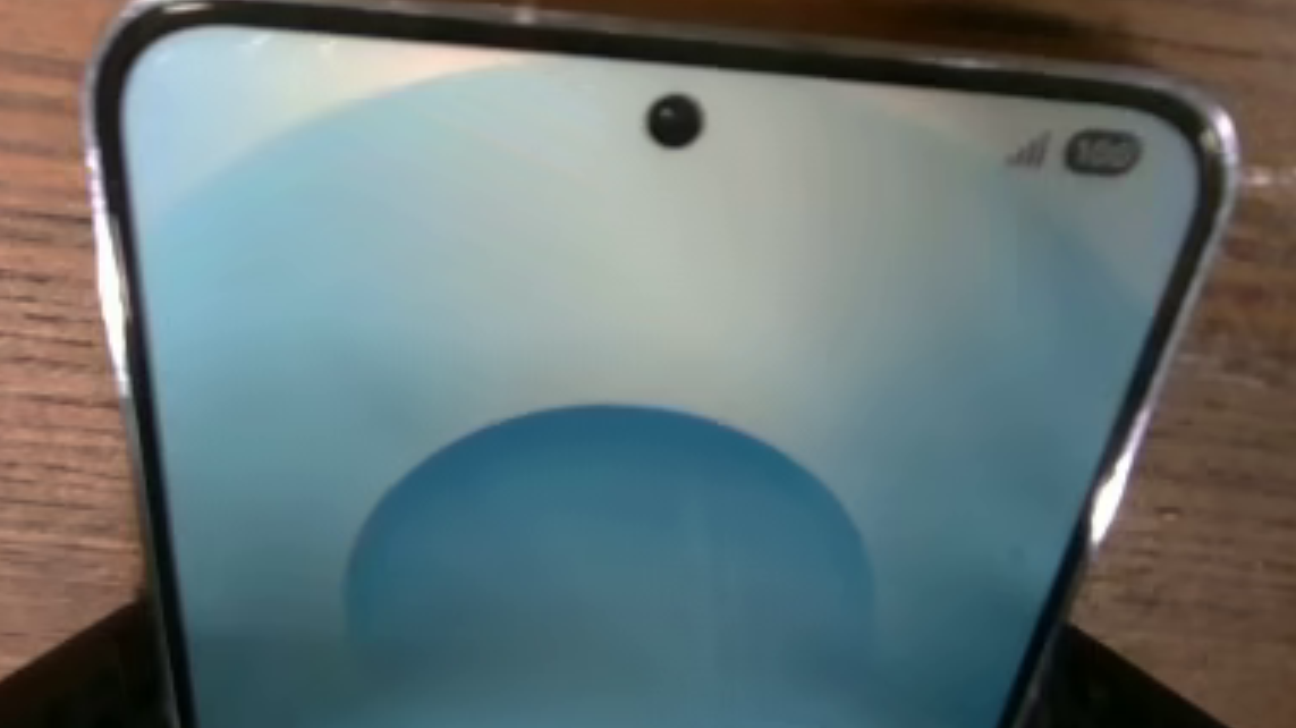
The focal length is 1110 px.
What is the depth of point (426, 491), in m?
0.077
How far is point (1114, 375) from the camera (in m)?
0.074
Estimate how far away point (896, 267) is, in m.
0.070
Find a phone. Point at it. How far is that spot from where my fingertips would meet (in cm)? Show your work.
Where the fingertips would meet: at (600, 668), depth ≈ 9.5 cm
Phone: at (644, 324), depth ≈ 7.1 cm
Ahead = object depth − fingertip depth = 7.1 − 9.5 = -2.4 cm
Right of the fingertips ≈ 0.3 cm
Down from the fingertips ≈ -3.1 cm
Straight-line distance = √(ahead² + right² + down²) = √((-2.4)² + 0.3² + (-3.1)²) = 3.9 cm
